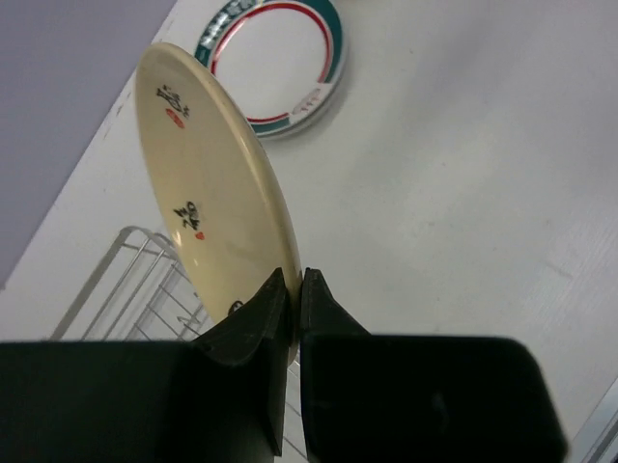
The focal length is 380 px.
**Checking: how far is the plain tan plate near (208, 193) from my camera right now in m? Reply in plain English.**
Measured from the camera, the plain tan plate near (208, 193) is 0.194 m away.

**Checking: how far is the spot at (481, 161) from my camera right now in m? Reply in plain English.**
Measured from the camera, the spot at (481, 161) is 0.391 m away.

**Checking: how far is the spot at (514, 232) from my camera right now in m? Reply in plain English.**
Measured from the camera, the spot at (514, 232) is 0.372 m away.

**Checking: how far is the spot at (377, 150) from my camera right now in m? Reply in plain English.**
Measured from the camera, the spot at (377, 150) is 0.426 m away.

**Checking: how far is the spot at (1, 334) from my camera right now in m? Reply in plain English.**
Measured from the camera, the spot at (1, 334) is 0.560 m away.

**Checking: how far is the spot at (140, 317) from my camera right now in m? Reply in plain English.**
Measured from the camera, the spot at (140, 317) is 0.488 m away.

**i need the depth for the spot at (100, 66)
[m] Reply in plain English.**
The estimated depth of the spot at (100, 66) from the camera is 0.513 m.

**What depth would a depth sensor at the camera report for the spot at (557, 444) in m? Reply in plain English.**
Seen from the camera, the spot at (557, 444) lies at a depth of 0.029 m.

